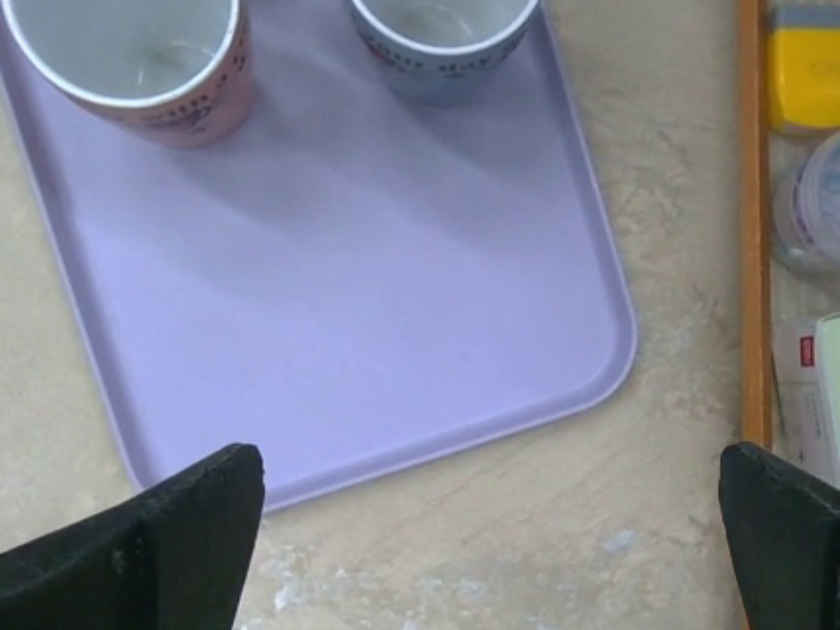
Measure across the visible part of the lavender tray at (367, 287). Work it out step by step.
Physical size ~ 22.2 cm
Edges: (48, 222), (555, 56)
Apparent size = sqrt((555 - 48)**2 + (222 - 56)**2) = 533 px
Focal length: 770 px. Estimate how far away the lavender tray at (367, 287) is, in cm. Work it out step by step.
Distance = focal length * physical size / apparent size = 770 * 22.2 / 533 = 32.1 cm
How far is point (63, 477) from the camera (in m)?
0.315
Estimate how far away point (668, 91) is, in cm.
35.2
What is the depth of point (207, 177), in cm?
31.9
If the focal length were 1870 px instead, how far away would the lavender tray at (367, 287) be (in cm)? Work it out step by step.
Distance = focal length * physical size / apparent size = 1870 * 22.2 / 533 = 77.9 cm
